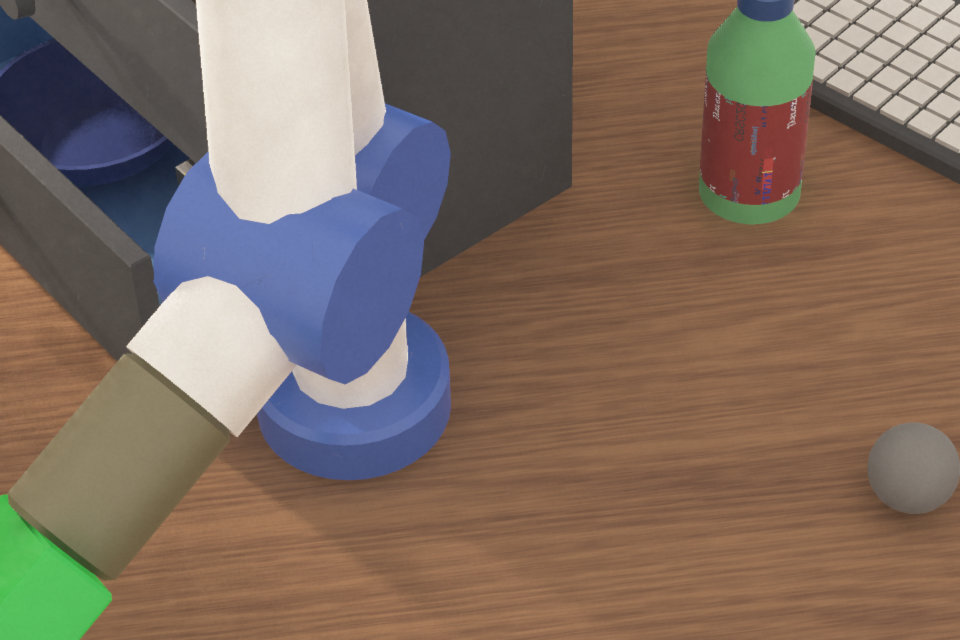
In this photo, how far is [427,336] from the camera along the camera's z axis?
1.174 m

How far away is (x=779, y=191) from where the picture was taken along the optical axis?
1.262 metres

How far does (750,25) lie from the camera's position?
119.6 cm

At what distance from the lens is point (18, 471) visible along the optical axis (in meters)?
1.163

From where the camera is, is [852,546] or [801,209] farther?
[801,209]

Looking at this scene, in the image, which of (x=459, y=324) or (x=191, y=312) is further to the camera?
(x=459, y=324)

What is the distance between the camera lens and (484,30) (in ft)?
3.837

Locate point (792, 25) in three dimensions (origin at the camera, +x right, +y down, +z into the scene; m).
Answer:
(0.165, -0.155, 1.201)

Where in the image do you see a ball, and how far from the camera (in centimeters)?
(913, 468), 109.9 centimeters

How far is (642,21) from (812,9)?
0.342 ft

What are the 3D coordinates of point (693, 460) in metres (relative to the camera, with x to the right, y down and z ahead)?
(0.109, 0.071, 1.158)

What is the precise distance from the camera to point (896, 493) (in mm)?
1106

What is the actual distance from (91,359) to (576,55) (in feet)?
1.190

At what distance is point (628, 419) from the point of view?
1178mm

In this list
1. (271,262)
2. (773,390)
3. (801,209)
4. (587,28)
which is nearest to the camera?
(271,262)

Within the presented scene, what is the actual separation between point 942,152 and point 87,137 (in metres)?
0.491

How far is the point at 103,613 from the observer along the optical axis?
1.100m

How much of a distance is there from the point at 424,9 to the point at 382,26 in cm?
2.6
